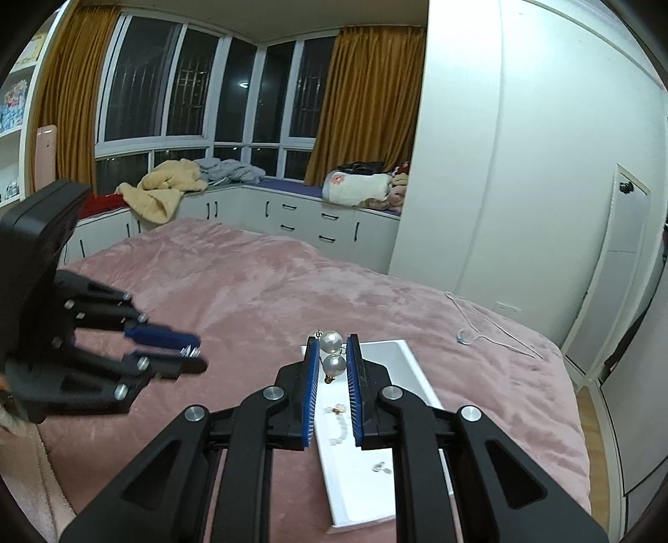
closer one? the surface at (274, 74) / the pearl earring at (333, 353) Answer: pearl earring at (333, 353)
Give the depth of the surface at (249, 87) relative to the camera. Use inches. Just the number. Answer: 89.4
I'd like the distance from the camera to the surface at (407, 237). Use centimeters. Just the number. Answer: 128.7
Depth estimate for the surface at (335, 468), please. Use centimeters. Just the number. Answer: 23.1
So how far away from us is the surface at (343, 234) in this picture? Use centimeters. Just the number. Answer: 180.4
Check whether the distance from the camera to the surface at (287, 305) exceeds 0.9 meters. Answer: Nope.
